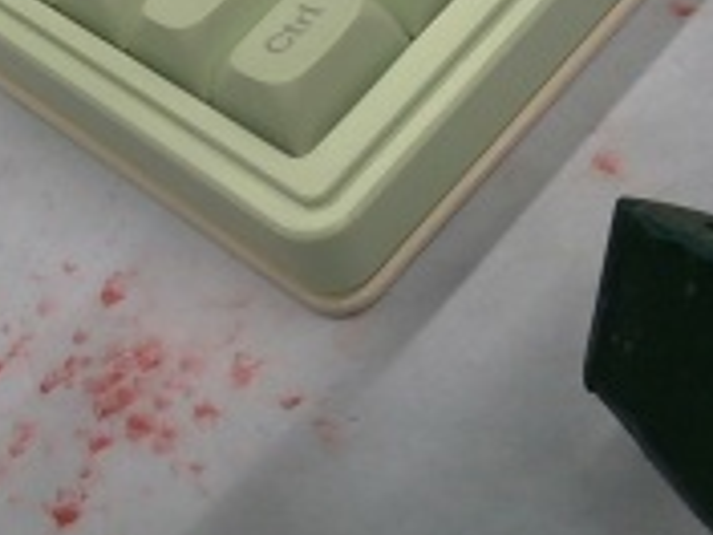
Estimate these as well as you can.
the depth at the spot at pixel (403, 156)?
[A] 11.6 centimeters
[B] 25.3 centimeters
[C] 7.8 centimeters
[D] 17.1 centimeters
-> A
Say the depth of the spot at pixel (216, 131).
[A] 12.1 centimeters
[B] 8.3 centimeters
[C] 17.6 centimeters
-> A
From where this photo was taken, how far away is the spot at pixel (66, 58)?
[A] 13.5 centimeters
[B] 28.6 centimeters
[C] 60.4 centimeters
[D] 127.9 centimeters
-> A
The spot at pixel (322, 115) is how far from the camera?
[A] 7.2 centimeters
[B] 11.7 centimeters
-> B
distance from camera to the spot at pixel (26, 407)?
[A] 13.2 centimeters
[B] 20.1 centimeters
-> A
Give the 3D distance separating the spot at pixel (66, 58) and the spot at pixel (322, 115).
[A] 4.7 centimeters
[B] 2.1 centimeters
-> A
